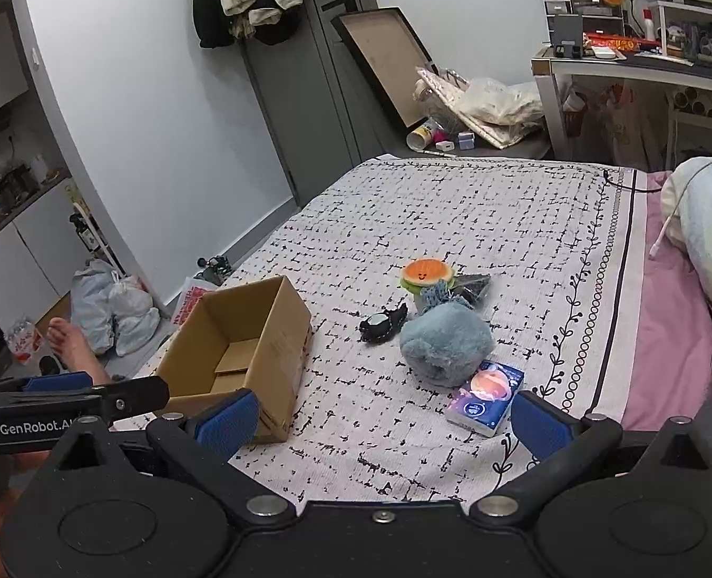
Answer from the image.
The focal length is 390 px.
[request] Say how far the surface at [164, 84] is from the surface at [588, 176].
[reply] As the crow flies, the surface at [164, 84] to the surface at [588, 176] is 61 inches.
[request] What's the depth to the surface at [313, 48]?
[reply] The camera sees the surface at [313, 48] at a depth of 54 inches.
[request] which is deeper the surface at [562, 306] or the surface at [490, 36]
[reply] In this photo, of the surface at [562, 306] and the surface at [490, 36], the more distant one is the surface at [490, 36].
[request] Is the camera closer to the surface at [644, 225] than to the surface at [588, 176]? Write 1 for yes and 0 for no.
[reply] 1
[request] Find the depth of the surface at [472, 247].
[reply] The depth of the surface at [472, 247] is 22 inches.
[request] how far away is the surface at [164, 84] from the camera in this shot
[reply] The camera is separated from the surface at [164, 84] by 52 inches.
